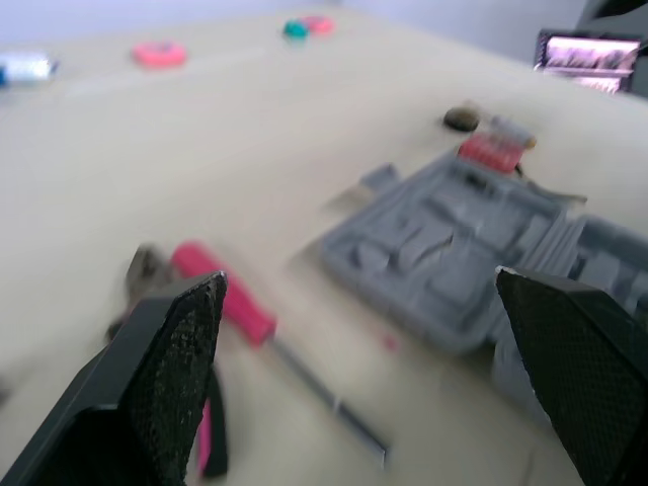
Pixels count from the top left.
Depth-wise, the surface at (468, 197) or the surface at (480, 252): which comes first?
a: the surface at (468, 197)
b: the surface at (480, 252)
b
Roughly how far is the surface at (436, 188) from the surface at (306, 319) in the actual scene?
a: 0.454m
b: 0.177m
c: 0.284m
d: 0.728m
b
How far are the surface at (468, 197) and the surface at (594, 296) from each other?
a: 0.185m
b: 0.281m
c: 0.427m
b
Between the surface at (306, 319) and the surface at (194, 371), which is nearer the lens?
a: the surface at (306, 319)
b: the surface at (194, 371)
b
